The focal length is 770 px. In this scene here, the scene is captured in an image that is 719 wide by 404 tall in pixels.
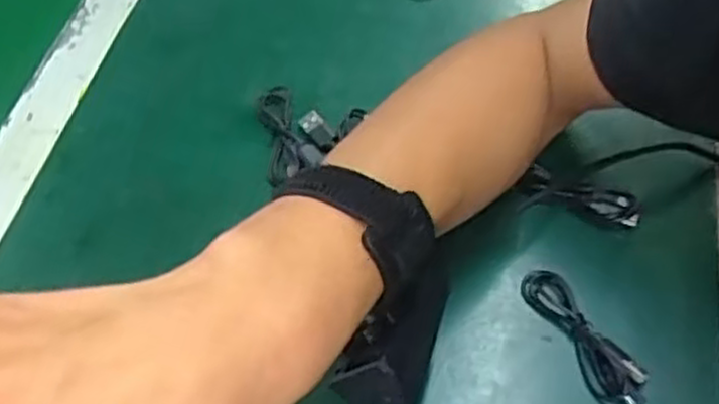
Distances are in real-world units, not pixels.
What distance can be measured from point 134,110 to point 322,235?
257 millimetres

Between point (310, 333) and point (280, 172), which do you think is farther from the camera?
point (280, 172)

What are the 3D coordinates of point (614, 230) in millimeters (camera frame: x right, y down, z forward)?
(139, 15, 419)

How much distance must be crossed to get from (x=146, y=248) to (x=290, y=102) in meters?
0.127

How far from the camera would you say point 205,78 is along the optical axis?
1.632 feet

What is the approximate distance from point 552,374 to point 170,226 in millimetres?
217

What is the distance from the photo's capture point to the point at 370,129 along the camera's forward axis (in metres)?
0.340

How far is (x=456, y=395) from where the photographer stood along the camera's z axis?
0.382m

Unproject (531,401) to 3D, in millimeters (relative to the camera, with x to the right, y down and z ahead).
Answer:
(84, 96, 377)

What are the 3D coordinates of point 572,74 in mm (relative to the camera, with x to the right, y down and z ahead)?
(102, -61, 366)

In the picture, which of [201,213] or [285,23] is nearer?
[201,213]

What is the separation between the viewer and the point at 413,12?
0.530 metres

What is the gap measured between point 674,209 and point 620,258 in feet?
0.147

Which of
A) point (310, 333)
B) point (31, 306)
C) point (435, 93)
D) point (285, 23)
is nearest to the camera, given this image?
point (31, 306)

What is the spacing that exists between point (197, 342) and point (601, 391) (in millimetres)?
220

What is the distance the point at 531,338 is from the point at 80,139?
29.8cm

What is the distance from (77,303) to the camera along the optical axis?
24.0 cm

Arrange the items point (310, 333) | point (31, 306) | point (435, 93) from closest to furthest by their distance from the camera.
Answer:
point (31, 306) < point (310, 333) < point (435, 93)

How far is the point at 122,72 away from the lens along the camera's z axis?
0.515 meters

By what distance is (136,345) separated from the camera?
9.08 inches

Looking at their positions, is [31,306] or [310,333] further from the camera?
[310,333]

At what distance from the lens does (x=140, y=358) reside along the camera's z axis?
22.8cm

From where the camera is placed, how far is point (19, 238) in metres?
0.441
